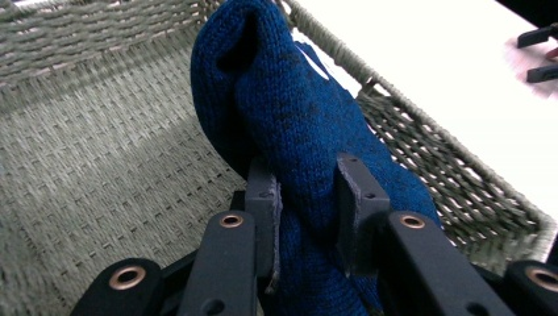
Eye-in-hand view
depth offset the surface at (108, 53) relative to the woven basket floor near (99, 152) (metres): 0.052
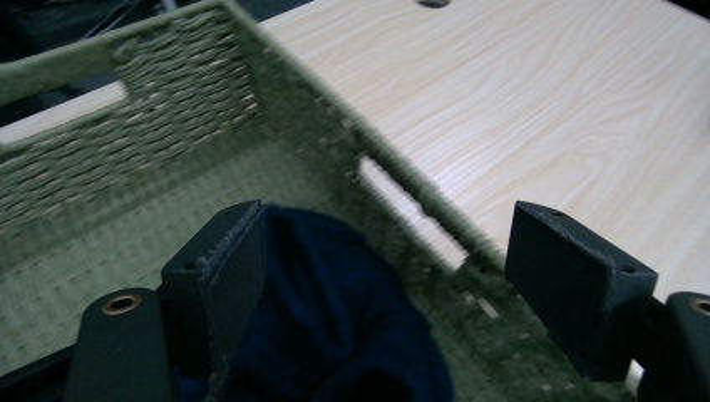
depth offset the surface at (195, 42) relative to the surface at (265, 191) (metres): -0.042
